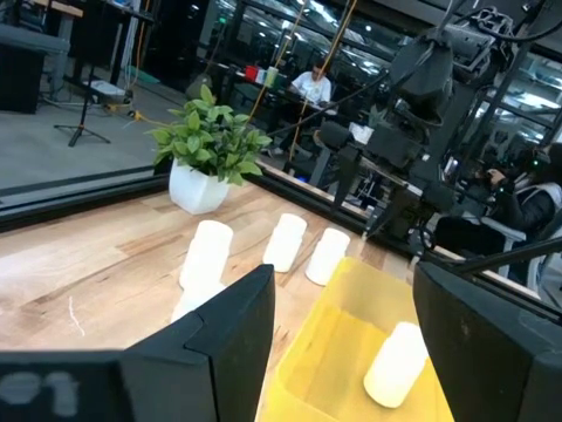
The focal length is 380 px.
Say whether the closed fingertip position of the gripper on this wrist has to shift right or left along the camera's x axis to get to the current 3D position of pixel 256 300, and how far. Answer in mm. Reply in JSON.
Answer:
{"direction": "left", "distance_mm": 25}

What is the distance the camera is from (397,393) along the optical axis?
12.91 inches

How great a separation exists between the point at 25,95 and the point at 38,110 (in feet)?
0.62

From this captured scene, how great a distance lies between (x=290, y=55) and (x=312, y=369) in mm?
3677

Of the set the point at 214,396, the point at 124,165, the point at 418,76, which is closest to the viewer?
the point at 214,396

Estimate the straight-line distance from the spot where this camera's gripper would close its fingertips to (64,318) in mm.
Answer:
287

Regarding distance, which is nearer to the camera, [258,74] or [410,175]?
[410,175]

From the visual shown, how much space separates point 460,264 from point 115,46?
380.3 centimetres

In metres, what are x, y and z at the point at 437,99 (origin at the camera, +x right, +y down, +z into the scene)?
(0.168, -0.120, 0.394)

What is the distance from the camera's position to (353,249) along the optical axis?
0.67m

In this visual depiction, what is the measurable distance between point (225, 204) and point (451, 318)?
58.2 centimetres

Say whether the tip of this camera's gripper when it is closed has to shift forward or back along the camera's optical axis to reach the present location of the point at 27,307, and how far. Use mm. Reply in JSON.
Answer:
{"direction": "forward", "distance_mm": 201}

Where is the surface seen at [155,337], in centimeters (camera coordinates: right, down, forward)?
(-2.2, 2.2, 6.7)

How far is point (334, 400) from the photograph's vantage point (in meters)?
0.33

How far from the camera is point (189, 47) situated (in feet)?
13.29

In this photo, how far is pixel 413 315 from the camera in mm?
439

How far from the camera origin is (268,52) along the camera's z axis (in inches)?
146.41

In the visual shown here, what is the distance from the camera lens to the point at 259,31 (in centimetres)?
370.1

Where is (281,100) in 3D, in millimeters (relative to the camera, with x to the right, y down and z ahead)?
(12, -1083, 3737)

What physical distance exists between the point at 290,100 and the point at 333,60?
0.54m

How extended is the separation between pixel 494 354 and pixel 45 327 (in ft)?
1.06

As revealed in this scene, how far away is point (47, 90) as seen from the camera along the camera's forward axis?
3579 millimetres

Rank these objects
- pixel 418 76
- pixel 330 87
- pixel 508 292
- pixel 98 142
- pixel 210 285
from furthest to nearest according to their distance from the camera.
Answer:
pixel 330 87, pixel 98 142, pixel 508 292, pixel 418 76, pixel 210 285

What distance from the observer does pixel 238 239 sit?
0.55 m

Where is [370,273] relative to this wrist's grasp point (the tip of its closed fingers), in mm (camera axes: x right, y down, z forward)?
(87, 54, 334)

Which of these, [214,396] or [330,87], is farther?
[330,87]

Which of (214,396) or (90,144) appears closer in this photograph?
(214,396)
